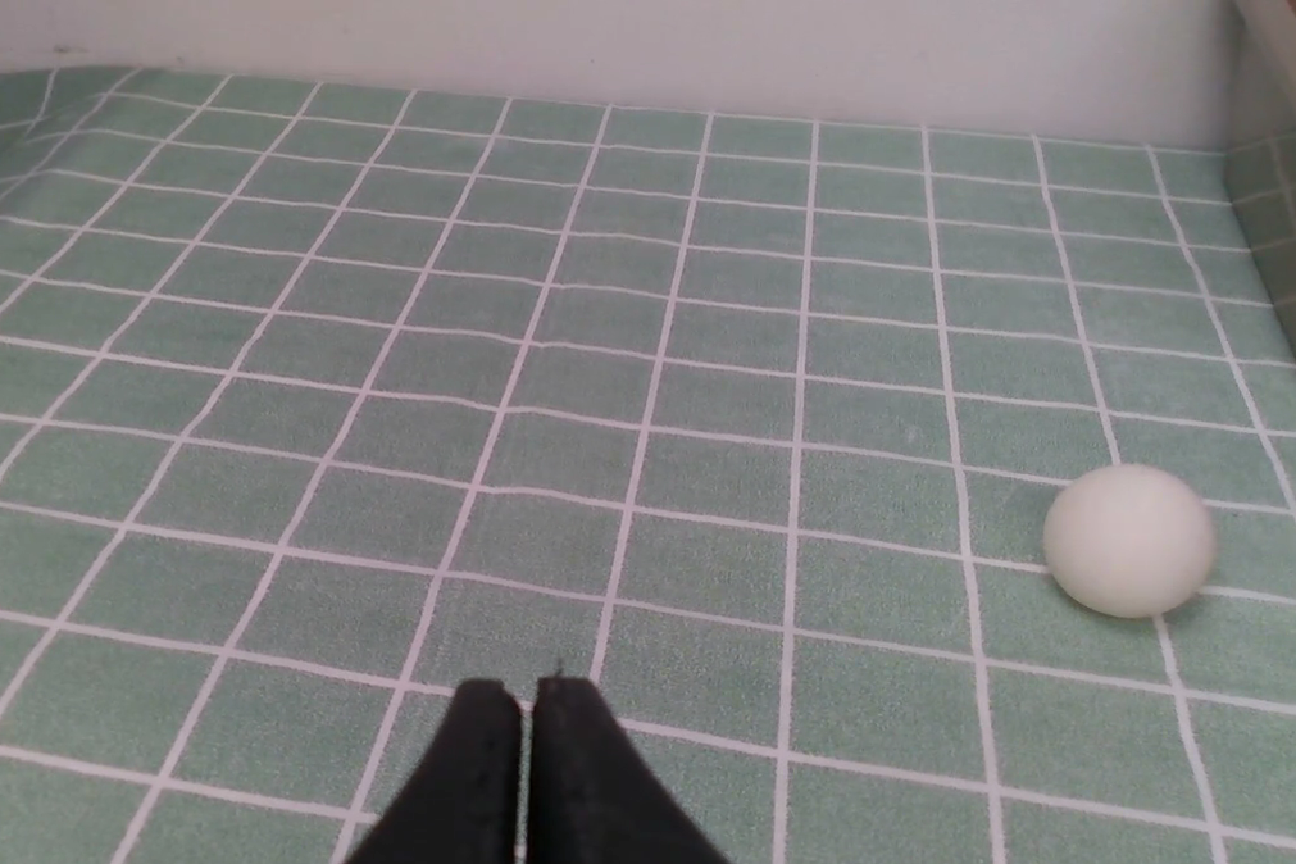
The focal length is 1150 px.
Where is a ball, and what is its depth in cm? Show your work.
Location: (1128, 540)
Edge pixels: (1129, 463), (1129, 618)
Apparent size = 618 - 463 = 155 px
True size ~ 3.9 cm
Distance from the camera = focal length * true size / apparent size = 1150 * 3.9 / 155 = 28.9 cm
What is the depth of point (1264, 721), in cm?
27.3
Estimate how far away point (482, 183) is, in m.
0.462
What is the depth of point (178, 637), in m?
0.292
